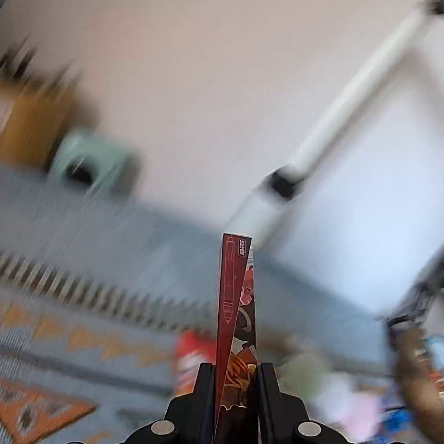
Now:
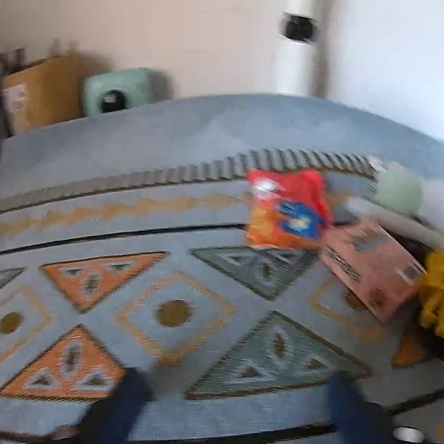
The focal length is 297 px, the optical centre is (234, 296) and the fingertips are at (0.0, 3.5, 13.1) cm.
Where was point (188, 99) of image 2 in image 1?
[148, 211]
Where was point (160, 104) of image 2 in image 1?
[122, 202]
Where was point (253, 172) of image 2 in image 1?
[188, 328]
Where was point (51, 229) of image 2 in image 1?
out of view
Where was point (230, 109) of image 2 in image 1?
[183, 239]
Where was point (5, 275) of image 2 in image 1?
out of view
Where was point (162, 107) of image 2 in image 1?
[123, 207]
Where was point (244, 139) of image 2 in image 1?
[186, 281]
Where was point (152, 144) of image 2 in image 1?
[100, 247]
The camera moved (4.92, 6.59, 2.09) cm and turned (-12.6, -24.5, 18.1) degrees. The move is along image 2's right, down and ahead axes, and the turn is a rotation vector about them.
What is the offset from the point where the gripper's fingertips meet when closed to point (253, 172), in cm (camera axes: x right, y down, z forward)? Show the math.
In image 1: (188, 328)
Lens distortion: too large to triangulate
Estimated depth ≈ 19.8 cm
Right of the camera ≈ 1.4 cm
Down from the camera ≈ -8.9 cm
From the fingertips = (right, down, depth) − fingertips = (1.4, -8.9, 19.8) − (0.0, 3.5, 13.1) = (1.4, -12.4, 6.7) cm
Is that point where the fingertips would close? no
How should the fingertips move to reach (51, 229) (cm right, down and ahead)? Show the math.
In image 1: out of view, so can't triangulate
Estimated depth ≈ 18.1 cm
Right of the camera ≈ -13.3 cm
Down from the camera ≈ -4.9 cm
From the fingertips = (right, down, depth) − fingertips = (-13.3, -4.9, 18.1) − (0.0, 3.5, 13.1) = (-13.3, -8.4, 5.0) cm
Is that point where the fingertips would close? no
